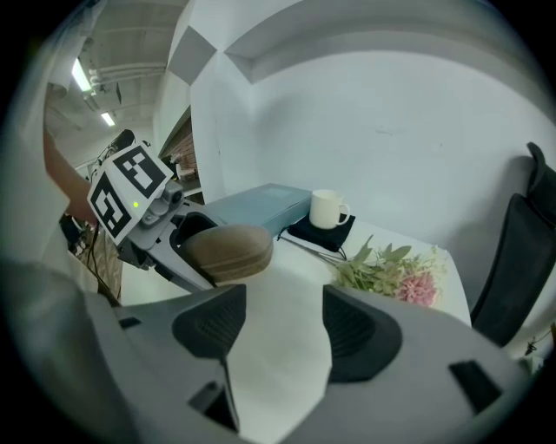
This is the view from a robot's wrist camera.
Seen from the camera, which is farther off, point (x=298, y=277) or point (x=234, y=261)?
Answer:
Point (x=298, y=277).
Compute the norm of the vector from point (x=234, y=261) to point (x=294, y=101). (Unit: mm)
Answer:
About 589 millimetres.
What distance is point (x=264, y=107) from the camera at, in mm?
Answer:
About 489 millimetres.
